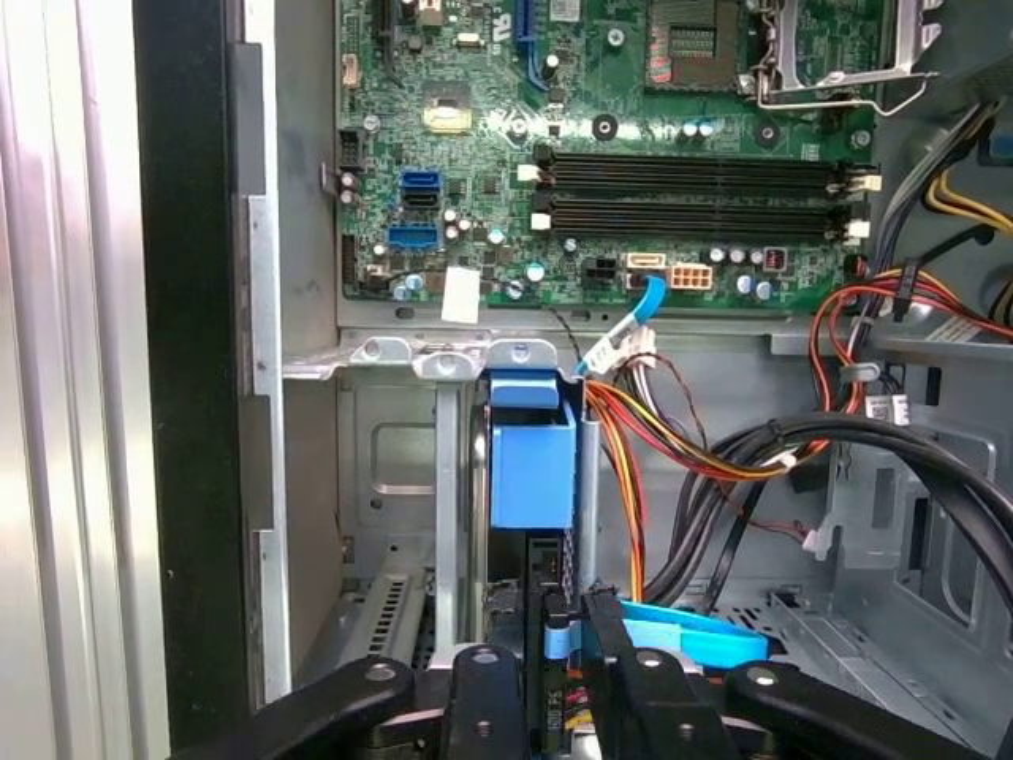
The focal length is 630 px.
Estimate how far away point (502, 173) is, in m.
0.29
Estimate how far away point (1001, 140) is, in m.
0.30
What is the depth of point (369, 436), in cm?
31.6
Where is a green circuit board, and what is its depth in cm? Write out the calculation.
Location: (445, 95)
Endpoints: (338, 148), (868, 157)
Apparent span = sqrt((868 - 338)**2 + (157 - 148)**2) = 530 px
True span ~ 24.4 cm
Depth = focal length * true span / apparent span = 630 * 24.4 / 530 = 29.0 cm
